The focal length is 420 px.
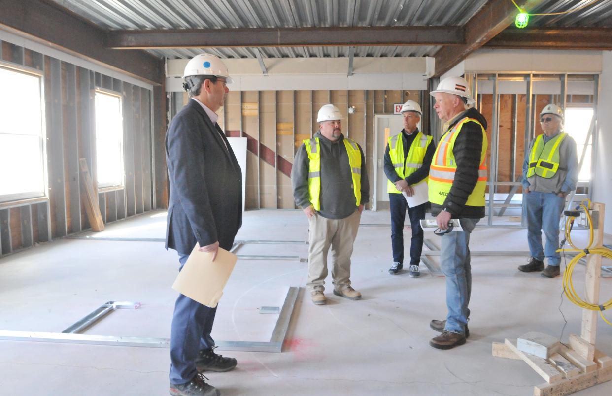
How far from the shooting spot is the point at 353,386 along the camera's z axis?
2.28m

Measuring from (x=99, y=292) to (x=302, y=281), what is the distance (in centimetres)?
191

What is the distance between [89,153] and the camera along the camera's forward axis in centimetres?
712

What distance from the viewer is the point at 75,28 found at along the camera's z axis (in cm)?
632

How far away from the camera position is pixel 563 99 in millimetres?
7305

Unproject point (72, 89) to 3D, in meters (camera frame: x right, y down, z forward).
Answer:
(-3.71, -1.73, 6.67)

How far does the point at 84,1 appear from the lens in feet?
19.0

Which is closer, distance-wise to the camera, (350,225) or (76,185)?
(350,225)

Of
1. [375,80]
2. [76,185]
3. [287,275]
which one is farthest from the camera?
[375,80]

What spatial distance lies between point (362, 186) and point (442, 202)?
3.52ft

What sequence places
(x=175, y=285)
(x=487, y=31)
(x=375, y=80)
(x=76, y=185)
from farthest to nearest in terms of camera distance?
(x=375, y=80) → (x=76, y=185) → (x=487, y=31) → (x=175, y=285)

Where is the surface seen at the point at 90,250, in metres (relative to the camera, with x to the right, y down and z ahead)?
(-2.88, 0.71, 5.59)

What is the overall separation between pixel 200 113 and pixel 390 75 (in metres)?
7.99

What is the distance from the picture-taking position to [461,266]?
107 inches

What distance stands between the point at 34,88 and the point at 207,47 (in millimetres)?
2572

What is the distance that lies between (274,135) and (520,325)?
7.40m

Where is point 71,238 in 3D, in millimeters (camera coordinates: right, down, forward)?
(-3582, 621, 6406)

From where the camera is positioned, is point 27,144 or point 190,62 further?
point 27,144

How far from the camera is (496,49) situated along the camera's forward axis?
23.5ft

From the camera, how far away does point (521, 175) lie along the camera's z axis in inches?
403

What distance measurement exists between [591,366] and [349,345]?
1.36 m

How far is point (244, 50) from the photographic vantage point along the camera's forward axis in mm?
8875

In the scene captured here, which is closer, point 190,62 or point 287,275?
point 190,62
